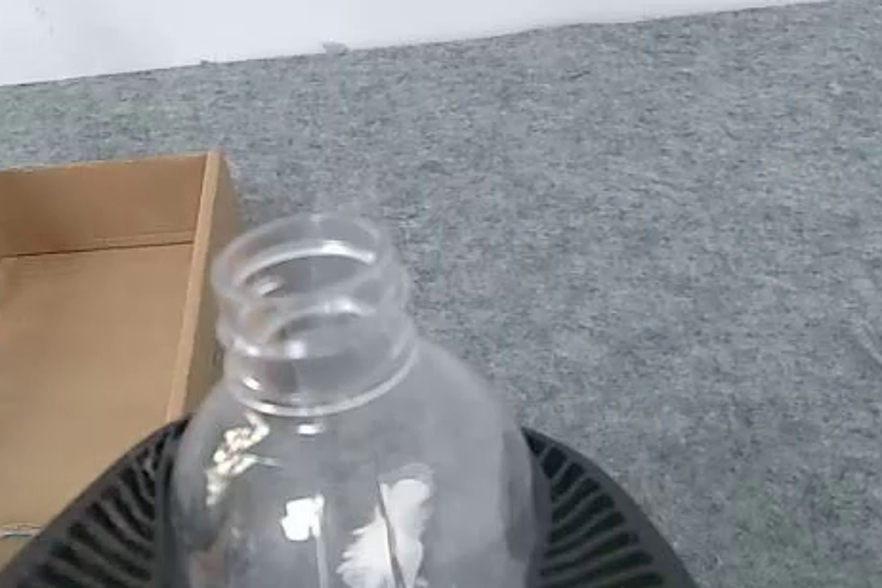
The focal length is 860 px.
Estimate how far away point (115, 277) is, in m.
0.36
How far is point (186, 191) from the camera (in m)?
0.35
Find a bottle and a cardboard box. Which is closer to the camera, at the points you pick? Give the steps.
Bottle: at (352, 478), depth ≈ 10.1 cm
Cardboard box: at (98, 335), depth ≈ 34.8 cm
Comparison: 10.1 < 34.8
Answer: bottle
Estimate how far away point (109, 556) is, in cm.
9.8
